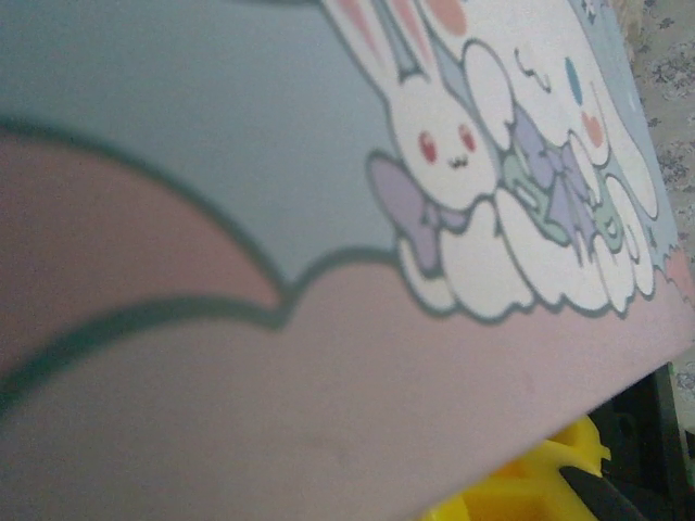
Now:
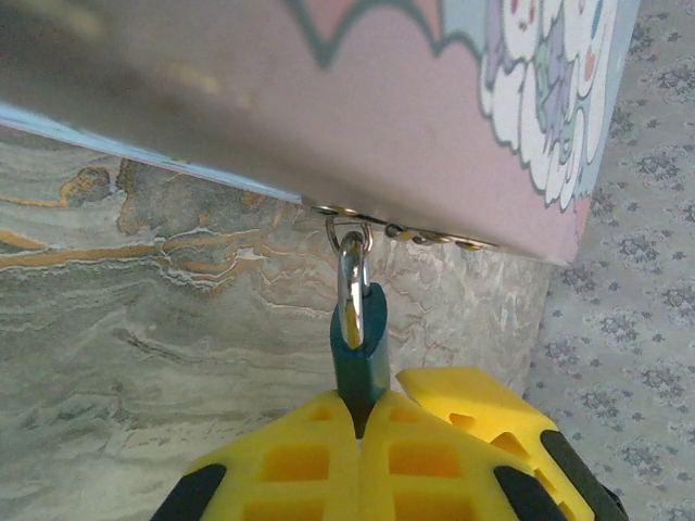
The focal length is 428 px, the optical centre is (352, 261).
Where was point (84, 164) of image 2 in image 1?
out of view
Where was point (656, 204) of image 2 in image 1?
out of view
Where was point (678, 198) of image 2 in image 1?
out of view
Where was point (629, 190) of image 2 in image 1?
out of view
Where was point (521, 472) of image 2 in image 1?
on the gripper
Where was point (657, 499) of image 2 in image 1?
out of view
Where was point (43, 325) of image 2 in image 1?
out of view
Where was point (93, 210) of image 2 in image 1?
out of view
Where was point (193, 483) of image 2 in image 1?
on the gripper
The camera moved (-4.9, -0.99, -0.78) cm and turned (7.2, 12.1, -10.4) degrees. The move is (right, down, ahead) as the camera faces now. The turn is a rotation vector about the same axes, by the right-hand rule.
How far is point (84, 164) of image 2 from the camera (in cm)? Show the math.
Same point in image 1: out of view, so can't triangulate
Depth by eye ≈ 8.1 cm
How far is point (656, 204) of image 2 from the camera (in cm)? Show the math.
Same point in image 1: out of view, so can't triangulate
Depth by eye ≈ 58.3 cm
